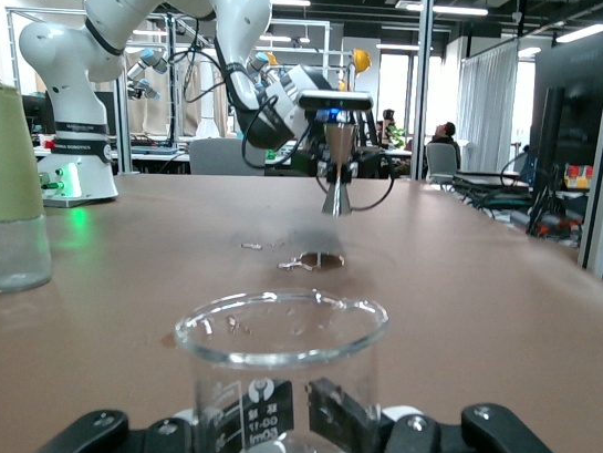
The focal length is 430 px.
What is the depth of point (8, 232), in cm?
48.0
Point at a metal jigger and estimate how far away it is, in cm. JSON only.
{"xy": [338, 133], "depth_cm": 58.7}
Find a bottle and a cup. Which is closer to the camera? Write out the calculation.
Bottle: at (13, 260), depth: about 49.0 cm
Cup: at (289, 413), depth: about 10.0 cm
Comparison: 10.0 < 49.0
Answer: cup
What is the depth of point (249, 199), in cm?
116.4
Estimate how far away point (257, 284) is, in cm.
55.2
